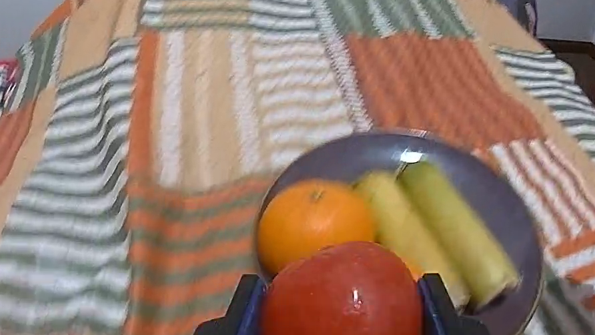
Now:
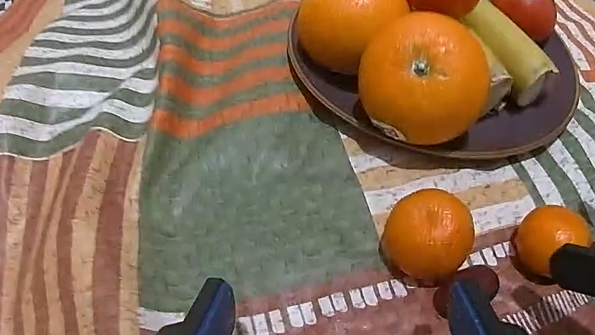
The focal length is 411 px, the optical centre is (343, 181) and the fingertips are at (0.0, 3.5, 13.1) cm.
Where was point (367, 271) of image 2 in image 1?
out of view
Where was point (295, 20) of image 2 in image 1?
[258, 221]
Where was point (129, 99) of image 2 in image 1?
[105, 295]
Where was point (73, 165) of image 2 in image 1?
out of view
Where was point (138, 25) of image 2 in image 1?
[112, 197]
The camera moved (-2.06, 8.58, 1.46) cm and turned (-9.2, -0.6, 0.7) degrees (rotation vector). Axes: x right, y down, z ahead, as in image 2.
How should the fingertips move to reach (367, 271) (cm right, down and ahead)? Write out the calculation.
Same point in image 1: out of view, so can't triangulate
Estimated depth ≈ 17.1 cm
Right of the camera = (x - centre x) × depth / focal length = (367 - 343) × 17.1 / 411 = 1.0 cm
Down from the camera = (y - centre y) × depth / focal length = (271 - 181) × 17.1 / 411 = 3.7 cm
Offset = (right, down, depth) - fingertips = (1.0, 3.7, 17.1) - (0.0, 3.5, 13.1) = (1.0, 0.2, 4.0) cm
Between the fingers? no
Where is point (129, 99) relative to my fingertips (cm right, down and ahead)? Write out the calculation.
Same point in image 1: (105, 295)
Lens distortion: too large to triangulate
Estimated depth ≈ 21.5 cm
Right of the camera ≈ -12.5 cm
Down from the camera ≈ -4.8 cm
Offset = (right, down, depth) - fingertips = (-12.5, -4.8, 21.5) - (0.0, 3.5, 13.1) = (-12.5, -8.3, 8.4) cm
Between the fingers? no
